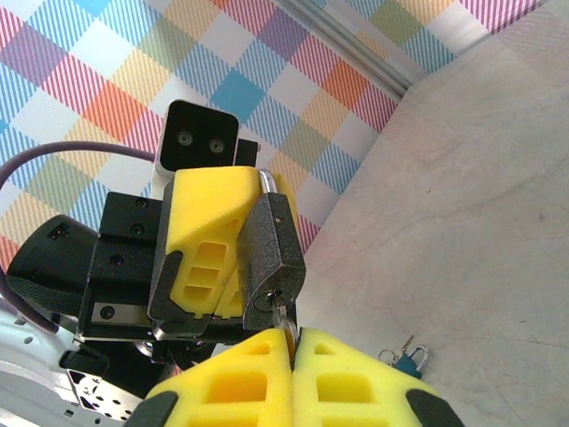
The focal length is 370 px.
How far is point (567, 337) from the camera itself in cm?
21.7

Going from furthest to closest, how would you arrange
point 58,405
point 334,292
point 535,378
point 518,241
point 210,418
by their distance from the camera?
point 334,292 → point 58,405 → point 518,241 → point 535,378 → point 210,418

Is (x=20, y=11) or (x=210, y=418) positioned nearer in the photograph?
(x=210, y=418)

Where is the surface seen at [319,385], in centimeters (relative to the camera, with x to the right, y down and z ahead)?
(0.7, 3.3, 7.0)

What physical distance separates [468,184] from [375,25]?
0.492 meters

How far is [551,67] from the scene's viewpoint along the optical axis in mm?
392

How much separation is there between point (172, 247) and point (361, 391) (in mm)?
78

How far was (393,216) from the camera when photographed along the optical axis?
50.7 cm

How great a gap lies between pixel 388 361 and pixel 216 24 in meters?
0.722

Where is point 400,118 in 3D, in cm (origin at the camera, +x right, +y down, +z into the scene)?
(23.4, -19.3, 73.9)

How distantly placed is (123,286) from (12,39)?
75.4 cm

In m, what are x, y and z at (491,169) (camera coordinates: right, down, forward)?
(0.215, -0.046, 0.378)

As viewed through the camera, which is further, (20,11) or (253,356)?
(20,11)

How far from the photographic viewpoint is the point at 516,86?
0.432m

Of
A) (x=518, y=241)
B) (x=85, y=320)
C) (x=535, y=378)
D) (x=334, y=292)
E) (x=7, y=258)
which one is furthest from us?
(x=7, y=258)

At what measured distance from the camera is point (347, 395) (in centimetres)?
7.2

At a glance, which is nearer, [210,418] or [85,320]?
[210,418]

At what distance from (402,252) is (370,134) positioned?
18.70 inches

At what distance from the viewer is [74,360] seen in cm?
26.0

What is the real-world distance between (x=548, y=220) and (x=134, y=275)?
29.4 cm

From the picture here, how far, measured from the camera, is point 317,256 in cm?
67.5

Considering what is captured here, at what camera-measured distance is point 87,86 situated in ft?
2.308

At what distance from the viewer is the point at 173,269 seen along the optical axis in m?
0.130
